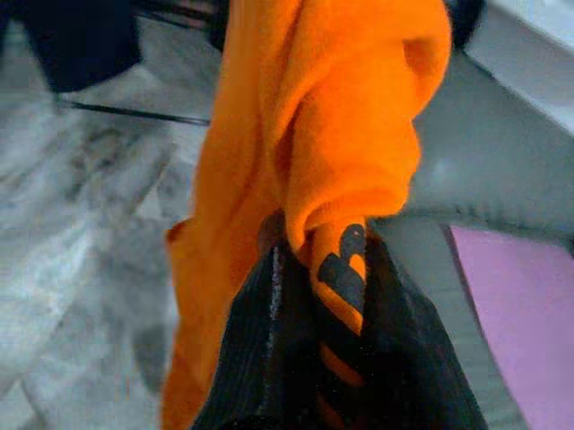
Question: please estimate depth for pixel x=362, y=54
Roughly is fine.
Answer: Estimated at 3 in.

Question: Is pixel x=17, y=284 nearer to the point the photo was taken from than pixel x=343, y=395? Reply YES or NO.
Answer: NO

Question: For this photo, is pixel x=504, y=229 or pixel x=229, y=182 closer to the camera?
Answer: It's pixel x=229, y=182.

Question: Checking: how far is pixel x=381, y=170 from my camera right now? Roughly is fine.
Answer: 3 in, roughly.

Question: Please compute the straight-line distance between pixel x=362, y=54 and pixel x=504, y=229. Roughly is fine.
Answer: Roughly 28 in in a straight line.

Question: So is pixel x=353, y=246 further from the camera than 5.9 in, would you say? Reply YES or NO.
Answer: NO

